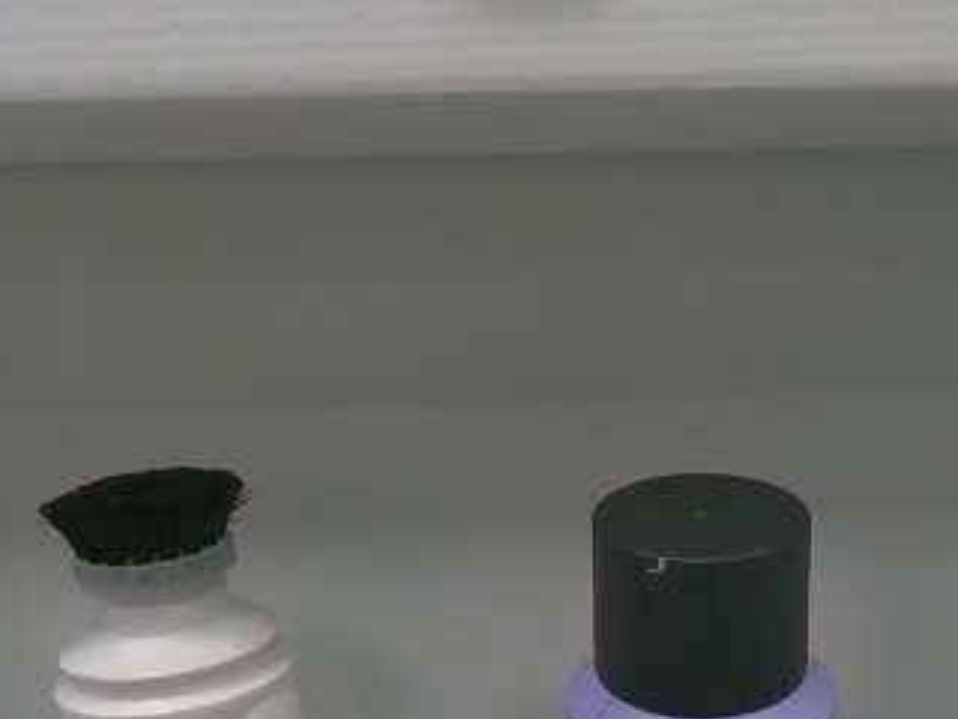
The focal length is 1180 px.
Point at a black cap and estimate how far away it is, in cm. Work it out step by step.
Location: (139, 519)
Endpoints: (57, 530), (238, 505)
Size in pixels = sqrt((238 - 57)**2 + (530 - 505)**2) = 183 px
Real size ~ 3.0 cm
Depth = focal length * real size / size in pixels = 1180 * 3.0 / 183 = 19.3 cm
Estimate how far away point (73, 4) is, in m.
0.158
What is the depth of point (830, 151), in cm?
25.6
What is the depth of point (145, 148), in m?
0.223
